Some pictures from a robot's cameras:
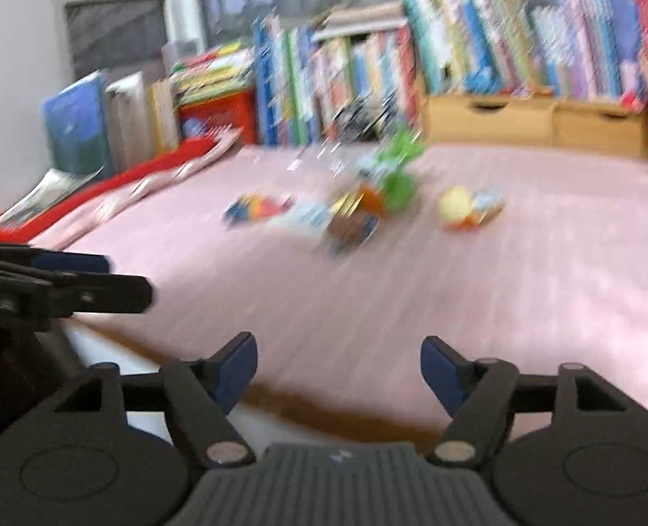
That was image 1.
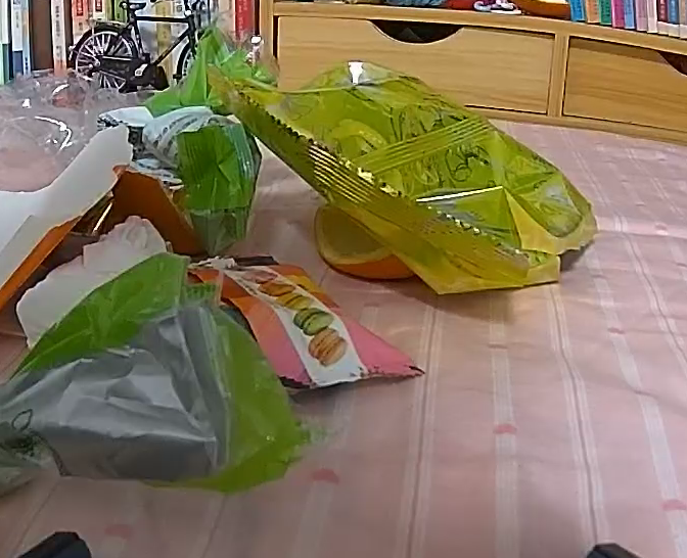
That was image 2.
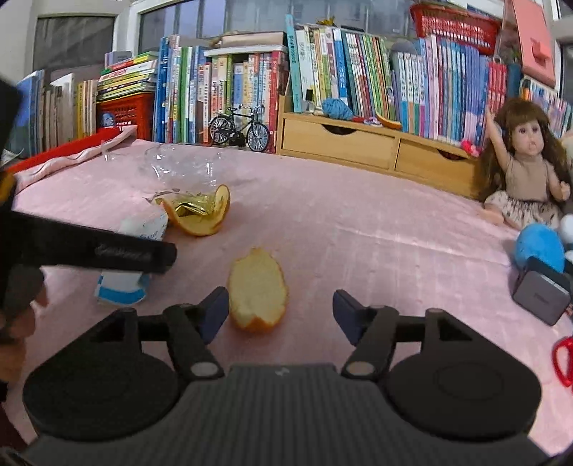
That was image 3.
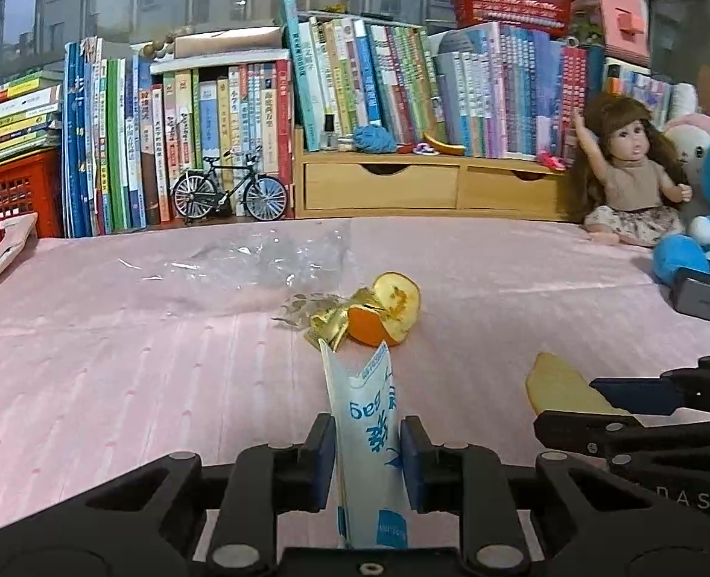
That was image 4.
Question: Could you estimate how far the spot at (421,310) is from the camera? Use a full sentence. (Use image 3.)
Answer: The depth of the spot at (421,310) is 18.1cm.

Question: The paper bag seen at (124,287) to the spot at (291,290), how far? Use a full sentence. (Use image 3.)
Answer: The vector from the paper bag seen at (124,287) to the spot at (291,290) has a length of 12.6cm.

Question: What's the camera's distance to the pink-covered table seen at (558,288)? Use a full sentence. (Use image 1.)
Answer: The camera is separated from the pink-covered table seen at (558,288) by 25.0cm.

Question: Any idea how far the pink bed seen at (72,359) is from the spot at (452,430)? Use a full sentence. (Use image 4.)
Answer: The straight-line distance between the pink bed seen at (72,359) and the spot at (452,430) is 27.9cm.

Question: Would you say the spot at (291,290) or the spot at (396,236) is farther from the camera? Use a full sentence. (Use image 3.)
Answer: Of the spot at (291,290) and the spot at (396,236), the more distant from the viewpoint is the spot at (396,236).

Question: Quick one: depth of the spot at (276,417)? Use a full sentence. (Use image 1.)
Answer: Seen from the camera, the spot at (276,417) lies at a depth of 21.7cm.

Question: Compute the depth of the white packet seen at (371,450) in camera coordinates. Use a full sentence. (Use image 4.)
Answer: The white packet seen at (371,450) sits 14.3cm from the camera.

